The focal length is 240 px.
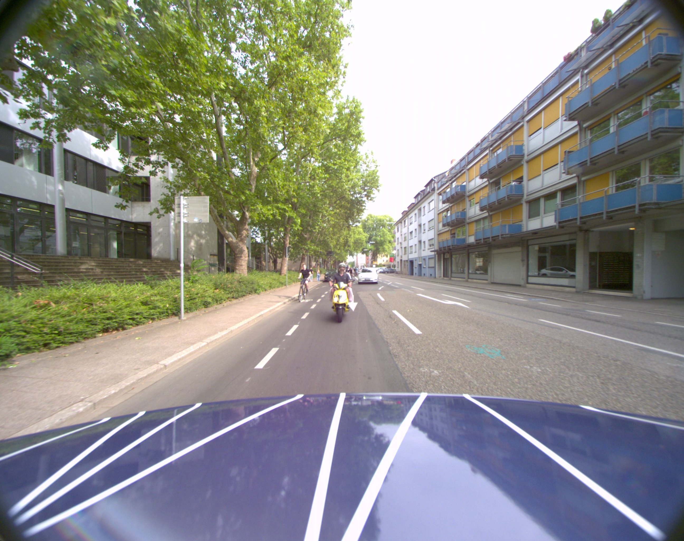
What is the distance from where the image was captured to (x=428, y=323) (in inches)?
276

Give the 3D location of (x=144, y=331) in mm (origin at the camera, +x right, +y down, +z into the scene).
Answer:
(-4816, 1420, 5820)

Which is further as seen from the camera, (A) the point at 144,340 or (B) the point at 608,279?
(B) the point at 608,279

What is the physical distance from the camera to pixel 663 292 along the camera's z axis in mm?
10279

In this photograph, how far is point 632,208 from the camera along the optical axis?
936 centimetres

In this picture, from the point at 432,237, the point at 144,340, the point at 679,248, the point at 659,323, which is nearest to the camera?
the point at 144,340

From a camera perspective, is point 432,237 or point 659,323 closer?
point 659,323

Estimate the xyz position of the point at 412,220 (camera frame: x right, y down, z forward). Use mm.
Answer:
(13233, -10090, 46270)

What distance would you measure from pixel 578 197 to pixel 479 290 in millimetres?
7502

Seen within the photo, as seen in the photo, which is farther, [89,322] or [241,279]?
[241,279]

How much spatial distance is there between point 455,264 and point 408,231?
21.5 metres

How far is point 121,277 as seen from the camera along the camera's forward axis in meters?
12.5

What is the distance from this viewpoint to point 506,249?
18913 mm

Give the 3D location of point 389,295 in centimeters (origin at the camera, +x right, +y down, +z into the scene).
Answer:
(265, 131, 1388)

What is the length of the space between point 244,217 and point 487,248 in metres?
20.3

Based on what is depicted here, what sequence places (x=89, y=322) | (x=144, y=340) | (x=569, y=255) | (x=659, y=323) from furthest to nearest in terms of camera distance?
1. (x=569, y=255)
2. (x=659, y=323)
3. (x=144, y=340)
4. (x=89, y=322)

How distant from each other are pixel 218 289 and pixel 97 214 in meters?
15.1

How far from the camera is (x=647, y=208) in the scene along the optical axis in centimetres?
898

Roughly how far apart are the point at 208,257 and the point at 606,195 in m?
26.8

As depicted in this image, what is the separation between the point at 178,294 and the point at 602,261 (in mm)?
19182

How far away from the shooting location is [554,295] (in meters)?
13.0

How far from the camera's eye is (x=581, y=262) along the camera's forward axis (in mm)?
12864

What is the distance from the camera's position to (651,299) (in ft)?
33.7
